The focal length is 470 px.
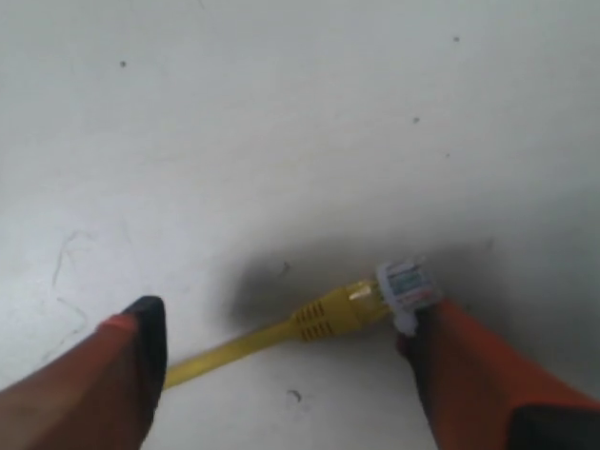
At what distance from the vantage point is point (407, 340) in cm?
12.6

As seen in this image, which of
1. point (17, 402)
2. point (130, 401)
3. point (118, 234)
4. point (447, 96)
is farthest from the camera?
point (118, 234)

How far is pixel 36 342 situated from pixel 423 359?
11.9 centimetres

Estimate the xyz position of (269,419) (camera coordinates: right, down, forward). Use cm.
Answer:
(-0.9, 5.5, 13.7)

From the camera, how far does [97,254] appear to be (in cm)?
14.4

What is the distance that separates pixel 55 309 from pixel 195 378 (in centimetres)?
5.0

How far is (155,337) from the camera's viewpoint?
110mm

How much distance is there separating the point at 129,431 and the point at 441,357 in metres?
0.067

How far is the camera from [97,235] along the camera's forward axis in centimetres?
14.3

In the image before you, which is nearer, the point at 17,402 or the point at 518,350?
the point at 17,402

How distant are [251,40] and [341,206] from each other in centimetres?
5.2

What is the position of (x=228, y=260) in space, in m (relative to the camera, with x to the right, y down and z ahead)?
(-0.021, 0.010, 0.135)

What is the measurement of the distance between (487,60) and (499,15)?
0.036 feet

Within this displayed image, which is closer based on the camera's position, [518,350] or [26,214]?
[518,350]

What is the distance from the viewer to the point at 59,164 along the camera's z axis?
144mm

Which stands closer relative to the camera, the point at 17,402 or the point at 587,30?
the point at 17,402

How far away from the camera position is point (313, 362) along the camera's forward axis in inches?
5.24

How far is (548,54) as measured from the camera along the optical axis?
0.372ft

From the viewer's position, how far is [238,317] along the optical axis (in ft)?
0.447

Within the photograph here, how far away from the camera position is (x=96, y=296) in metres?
0.145

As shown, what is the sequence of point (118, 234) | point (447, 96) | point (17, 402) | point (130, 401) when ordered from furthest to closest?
1. point (118, 234)
2. point (447, 96)
3. point (130, 401)
4. point (17, 402)

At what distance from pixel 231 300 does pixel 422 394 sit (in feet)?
0.185

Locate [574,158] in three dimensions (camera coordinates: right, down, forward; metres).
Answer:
(0.066, -0.016, 0.115)
